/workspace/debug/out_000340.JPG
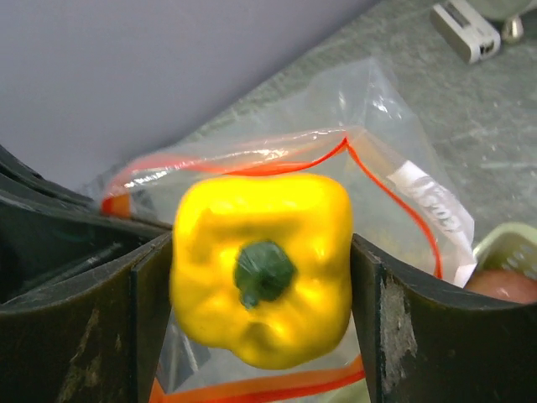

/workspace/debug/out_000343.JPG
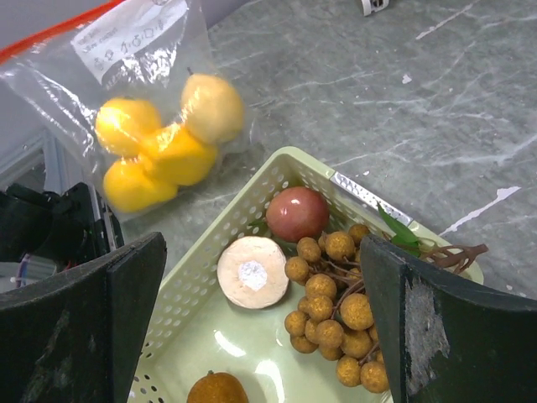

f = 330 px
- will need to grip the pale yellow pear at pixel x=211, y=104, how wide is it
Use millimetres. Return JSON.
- {"estimate_mm": 71}
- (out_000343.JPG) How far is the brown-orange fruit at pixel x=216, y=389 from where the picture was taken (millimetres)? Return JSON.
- {"estimate_mm": 298}
